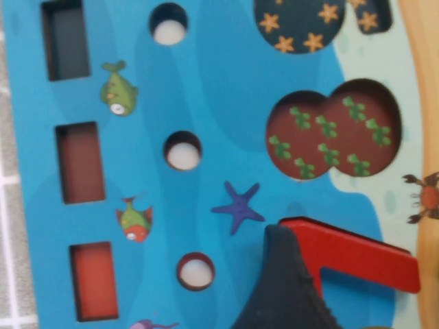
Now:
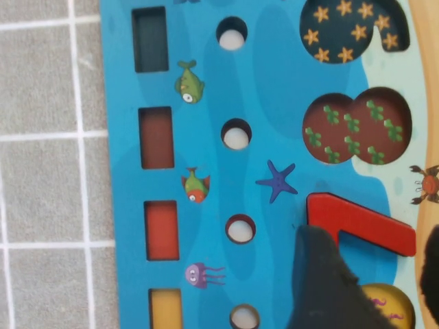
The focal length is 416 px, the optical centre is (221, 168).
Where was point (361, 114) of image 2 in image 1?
[337, 114]
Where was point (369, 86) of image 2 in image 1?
[345, 78]
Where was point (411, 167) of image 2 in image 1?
[404, 177]
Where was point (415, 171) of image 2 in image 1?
[410, 181]
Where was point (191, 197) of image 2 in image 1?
[130, 236]
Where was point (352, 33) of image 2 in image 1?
[319, 14]
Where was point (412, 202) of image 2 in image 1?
[409, 221]
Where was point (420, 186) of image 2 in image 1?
[417, 200]
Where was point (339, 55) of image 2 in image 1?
[305, 43]
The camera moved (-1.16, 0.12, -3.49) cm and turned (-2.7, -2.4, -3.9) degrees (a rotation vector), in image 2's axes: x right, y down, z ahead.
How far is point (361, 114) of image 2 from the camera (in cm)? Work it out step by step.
Same point in image 1: (337, 114)
Lens distortion: small
With the camera's turn undone = (337, 114) rotated by (2.7, 2.4, 3.9) degrees = (361, 102)
Disparity in y = 102 - 114 = -12 px
Pixels from centre = 102 - 168 = -66 px
Depth = (focal length · move down - pixels from centre · move ahead) / disparity = (416 · 0.12 - (-66) · (-3.49)) / (-12) = (49.92 - 230.34) / (-12) = -180.42 / (-12) = 15.0 cm
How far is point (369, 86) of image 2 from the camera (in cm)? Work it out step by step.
Same point in image 1: (345, 78)
Lens distortion: small
With the camera's turn undone = (345, 78) rotated by (2.7, 2.4, 3.9) degrees = (372, 65)
Disparity in y = 65 - 86 = -21 px
Pixels from centre = 65 - 168 = -103 px
Depth = (focal length · move down - pixels from centre · move ahead) / disparity = (416 · 0.12 - (-103) · (-3.49)) / (-21) = (49.92 - 359.47) / (-21) = -309.55 / (-21) = 14.7 cm
